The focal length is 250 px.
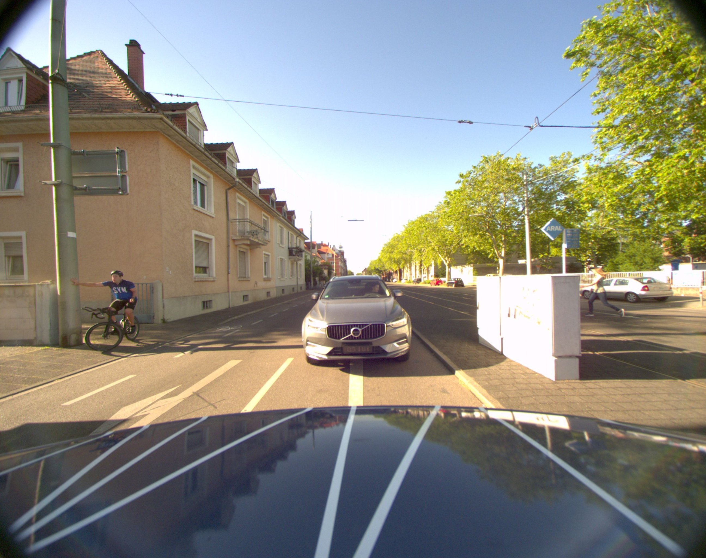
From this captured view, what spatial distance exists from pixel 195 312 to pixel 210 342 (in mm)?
4876

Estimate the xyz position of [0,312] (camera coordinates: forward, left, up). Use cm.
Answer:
(580, 829, -71)

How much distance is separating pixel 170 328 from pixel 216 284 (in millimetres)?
4203

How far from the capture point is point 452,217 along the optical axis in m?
26.9

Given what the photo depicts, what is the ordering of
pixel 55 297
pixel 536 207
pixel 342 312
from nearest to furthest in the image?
1. pixel 342 312
2. pixel 55 297
3. pixel 536 207

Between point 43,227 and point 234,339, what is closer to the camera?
point 234,339

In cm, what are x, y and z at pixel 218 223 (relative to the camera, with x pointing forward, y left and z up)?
(1310, 718, 309)

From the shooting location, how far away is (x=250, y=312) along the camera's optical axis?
12775 millimetres

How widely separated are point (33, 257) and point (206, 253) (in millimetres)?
5562

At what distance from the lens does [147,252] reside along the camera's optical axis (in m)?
9.22

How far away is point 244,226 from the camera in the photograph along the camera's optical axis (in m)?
16.6

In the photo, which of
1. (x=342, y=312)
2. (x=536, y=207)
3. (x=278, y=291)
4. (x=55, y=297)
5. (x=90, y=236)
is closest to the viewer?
(x=342, y=312)

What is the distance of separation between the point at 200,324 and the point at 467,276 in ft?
148

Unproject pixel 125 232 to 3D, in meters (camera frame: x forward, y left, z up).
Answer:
(9.19, 8.50, 1.85)

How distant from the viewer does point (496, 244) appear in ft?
105

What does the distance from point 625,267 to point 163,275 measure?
1361 inches

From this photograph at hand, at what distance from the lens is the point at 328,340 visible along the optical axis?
3806 millimetres

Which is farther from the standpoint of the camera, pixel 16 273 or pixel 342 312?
pixel 16 273

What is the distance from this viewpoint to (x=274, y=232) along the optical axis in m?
22.2

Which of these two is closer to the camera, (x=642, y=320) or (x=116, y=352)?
(x=116, y=352)

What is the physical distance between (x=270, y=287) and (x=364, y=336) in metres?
18.3

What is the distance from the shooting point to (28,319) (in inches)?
227

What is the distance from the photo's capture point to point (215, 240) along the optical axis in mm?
12782
